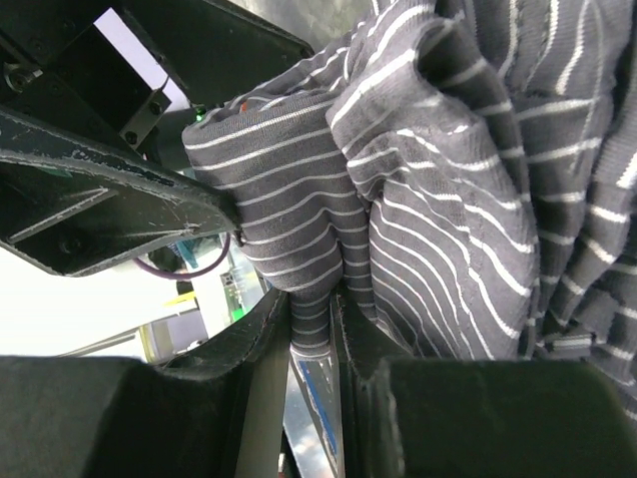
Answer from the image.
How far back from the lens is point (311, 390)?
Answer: 34.4 cm
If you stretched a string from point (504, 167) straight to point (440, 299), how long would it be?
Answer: 4.3 cm
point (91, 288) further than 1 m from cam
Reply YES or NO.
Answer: YES
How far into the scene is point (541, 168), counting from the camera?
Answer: 7.0 cm
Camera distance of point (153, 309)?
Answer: 240.1 cm
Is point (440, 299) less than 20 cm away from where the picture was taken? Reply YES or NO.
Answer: YES
